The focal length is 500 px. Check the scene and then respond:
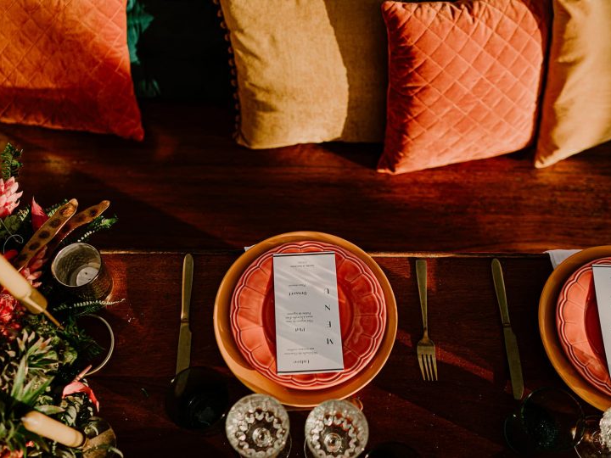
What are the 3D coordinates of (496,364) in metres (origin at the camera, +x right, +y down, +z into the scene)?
(0.36, 0.25, 0.94)

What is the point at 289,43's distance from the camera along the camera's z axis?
3.99ft

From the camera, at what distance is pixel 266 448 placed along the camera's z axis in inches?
32.0

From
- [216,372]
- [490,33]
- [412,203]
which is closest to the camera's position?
[216,372]

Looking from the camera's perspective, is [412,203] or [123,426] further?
[412,203]

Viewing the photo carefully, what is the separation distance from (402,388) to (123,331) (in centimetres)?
54

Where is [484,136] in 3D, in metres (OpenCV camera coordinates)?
(0.46, -0.24, 1.30)

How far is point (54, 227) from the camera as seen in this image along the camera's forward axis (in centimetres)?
87

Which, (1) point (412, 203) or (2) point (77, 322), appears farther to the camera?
(1) point (412, 203)

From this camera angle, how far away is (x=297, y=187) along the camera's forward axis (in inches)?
55.4

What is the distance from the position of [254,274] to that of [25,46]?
0.85 m

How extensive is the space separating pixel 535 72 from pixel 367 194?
511 mm

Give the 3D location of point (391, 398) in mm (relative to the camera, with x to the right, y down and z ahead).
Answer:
(158, 311, 918)

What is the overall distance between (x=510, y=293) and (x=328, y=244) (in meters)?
0.38

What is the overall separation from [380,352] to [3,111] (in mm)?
1204

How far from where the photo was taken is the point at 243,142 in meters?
1.43

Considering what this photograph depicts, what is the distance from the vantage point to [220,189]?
139 cm

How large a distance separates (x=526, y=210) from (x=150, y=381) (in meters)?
1.04

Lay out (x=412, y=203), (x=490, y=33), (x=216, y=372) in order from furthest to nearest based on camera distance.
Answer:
(x=412, y=203) → (x=490, y=33) → (x=216, y=372)

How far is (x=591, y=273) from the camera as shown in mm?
986

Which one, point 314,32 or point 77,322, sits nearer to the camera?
point 77,322

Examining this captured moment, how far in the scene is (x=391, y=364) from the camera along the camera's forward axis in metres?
0.95

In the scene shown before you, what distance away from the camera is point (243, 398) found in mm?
799
